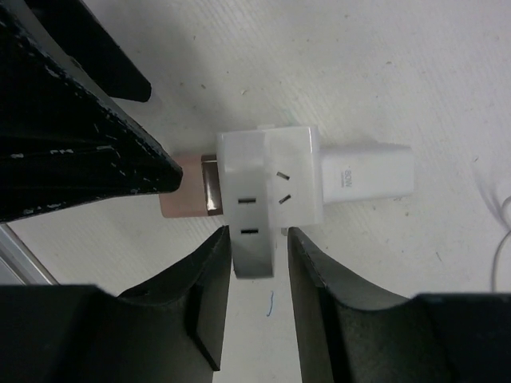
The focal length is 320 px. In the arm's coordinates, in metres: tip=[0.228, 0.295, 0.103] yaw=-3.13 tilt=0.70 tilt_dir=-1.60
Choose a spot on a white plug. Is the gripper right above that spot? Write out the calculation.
White plug: pixel (277, 179)
Going straight down, the gripper lands at: (258, 234)
Gap right in the picture ≈ 0.010 m
Gap up in the picture ≈ 0.023 m
Picture right, in the arm's axes = (cos(yaw), sin(yaw)) = (cos(-3.13), sin(-3.13)) = (-1.000, -0.012)
Picture up, in the arm's axes = (-sin(yaw), cos(yaw)) = (0.012, -1.000)
Move = gap right * picture right + gap up * picture up = 0.010 * (-1.000, -0.012) + 0.023 * (0.012, -1.000) = (-0.010, -0.023) m
Target = tip + move = (0.228, 0.295) + (-0.010, -0.023) = (0.218, 0.272) m
Length of the move = sqrt((-0.010)^2 + (-0.023)^2) = 0.025 m
Lined up (within 0.02 m)? 0.025 >= 0.02, so no
